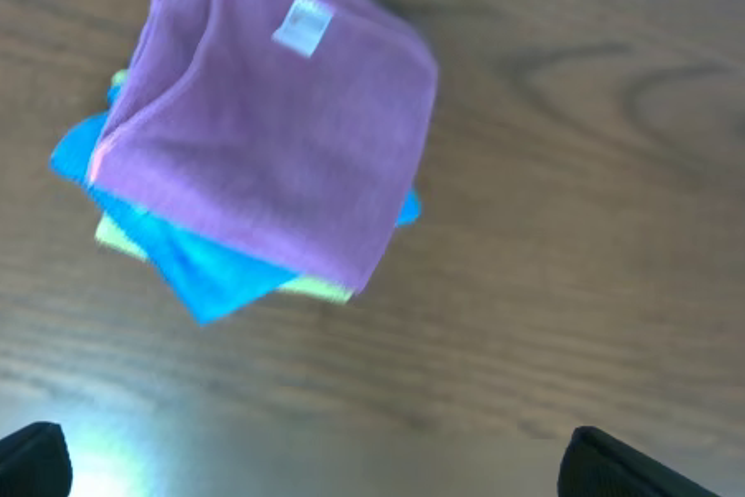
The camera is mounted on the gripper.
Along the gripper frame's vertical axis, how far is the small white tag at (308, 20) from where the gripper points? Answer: The gripper should go 2.5 inches up.
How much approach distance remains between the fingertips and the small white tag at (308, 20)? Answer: I'd say 8.4 inches.
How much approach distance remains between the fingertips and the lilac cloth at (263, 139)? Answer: I'd say 7.2 inches.
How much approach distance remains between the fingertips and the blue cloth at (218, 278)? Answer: I'd say 6.7 inches.
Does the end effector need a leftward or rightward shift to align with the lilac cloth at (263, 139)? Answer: Going by the photo, left.
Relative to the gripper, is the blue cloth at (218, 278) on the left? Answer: yes
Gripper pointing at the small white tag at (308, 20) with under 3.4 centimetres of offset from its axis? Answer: no
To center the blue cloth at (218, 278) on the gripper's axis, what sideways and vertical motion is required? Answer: Move 1.8 inches left and 2.2 inches down.
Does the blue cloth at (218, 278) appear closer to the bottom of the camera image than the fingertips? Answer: No.
